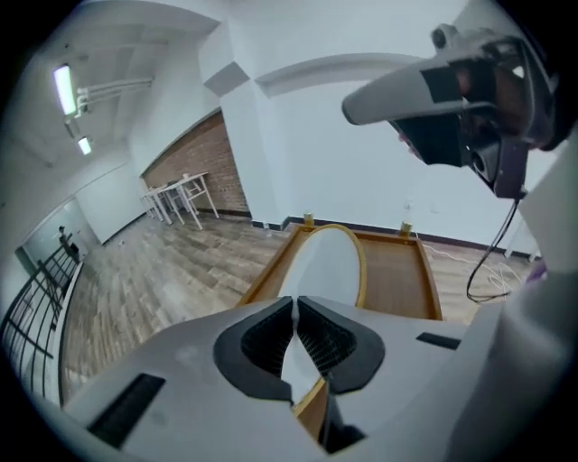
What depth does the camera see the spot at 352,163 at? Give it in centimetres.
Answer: around 102.5 cm
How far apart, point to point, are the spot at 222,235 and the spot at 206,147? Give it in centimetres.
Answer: around 123.7 cm
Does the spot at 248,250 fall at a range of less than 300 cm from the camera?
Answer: yes
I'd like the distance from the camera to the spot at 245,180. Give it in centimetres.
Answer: around 133.4 cm
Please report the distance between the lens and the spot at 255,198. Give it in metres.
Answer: around 1.421 m
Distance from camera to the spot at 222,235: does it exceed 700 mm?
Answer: yes
